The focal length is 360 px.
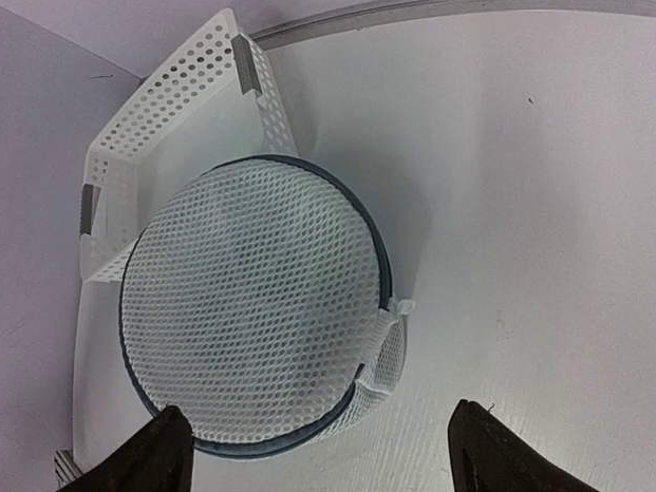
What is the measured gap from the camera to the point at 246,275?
0.186 metres

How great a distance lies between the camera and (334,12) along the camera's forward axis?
36.7 centimetres

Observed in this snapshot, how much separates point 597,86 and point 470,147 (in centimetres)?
12.1

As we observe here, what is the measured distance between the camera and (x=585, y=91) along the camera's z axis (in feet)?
0.700

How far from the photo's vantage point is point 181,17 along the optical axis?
41.0 cm

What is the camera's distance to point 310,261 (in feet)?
0.563

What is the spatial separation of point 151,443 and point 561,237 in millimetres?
252

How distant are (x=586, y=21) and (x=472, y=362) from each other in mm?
299

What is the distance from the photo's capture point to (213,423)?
150 millimetres

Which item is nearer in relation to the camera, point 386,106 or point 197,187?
point 197,187

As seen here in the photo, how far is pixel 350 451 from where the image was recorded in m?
0.260

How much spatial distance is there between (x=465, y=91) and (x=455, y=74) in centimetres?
2.0

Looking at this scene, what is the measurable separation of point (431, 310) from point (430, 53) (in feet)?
0.727

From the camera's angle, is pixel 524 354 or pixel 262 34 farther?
pixel 262 34

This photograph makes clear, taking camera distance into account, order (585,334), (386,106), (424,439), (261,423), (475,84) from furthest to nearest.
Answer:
1. (386,106)
2. (475,84)
3. (424,439)
4. (585,334)
5. (261,423)

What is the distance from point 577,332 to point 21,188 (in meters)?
0.712

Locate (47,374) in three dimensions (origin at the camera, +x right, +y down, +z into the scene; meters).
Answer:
(-0.493, 0.227, 0.479)

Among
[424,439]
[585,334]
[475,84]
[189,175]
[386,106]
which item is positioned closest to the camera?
[585,334]

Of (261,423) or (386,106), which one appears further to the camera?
(386,106)

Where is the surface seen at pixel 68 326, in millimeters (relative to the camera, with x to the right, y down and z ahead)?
(-459, 144, 519)

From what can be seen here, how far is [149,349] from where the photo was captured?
0.598 ft

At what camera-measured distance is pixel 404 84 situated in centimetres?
29.3

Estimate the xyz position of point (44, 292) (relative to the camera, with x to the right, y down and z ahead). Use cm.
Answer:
(-47.7, 8.0, 48.1)
